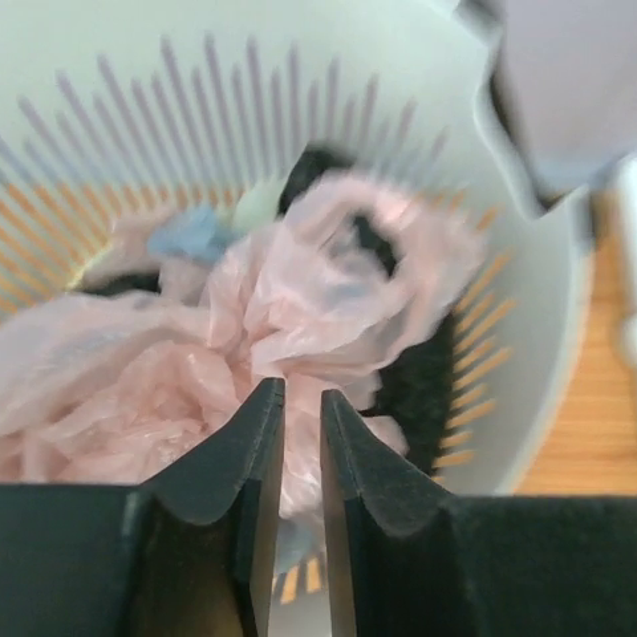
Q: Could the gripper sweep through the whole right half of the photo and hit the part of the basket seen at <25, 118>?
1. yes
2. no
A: 2.
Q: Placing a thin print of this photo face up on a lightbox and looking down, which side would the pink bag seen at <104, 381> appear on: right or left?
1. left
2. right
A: 1.
